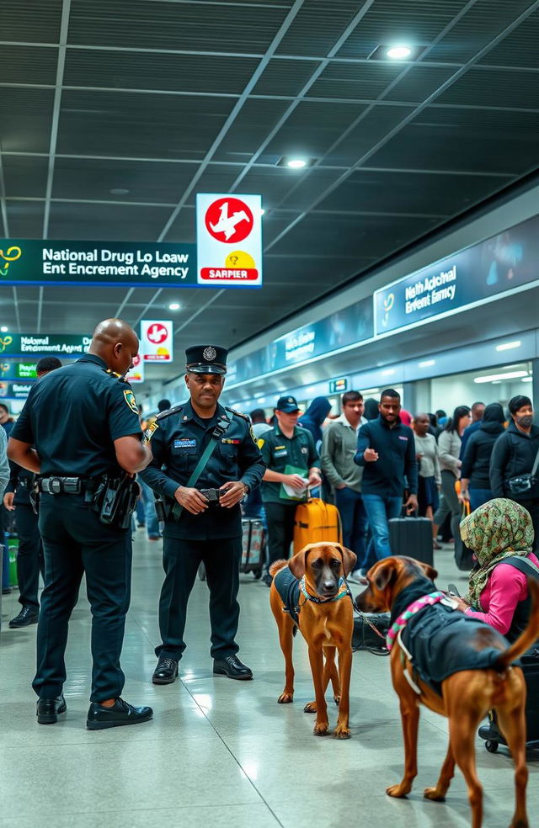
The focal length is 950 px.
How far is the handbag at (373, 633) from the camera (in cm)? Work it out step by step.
Opposite edges: (375, 613), (375, 655)
Physical size ≈ 26.6 cm
Apparent size = 655 - 613 = 42 px
Depth = focal length * physical size / apparent size = 950 * 26.6 / 42 = 601.7 cm
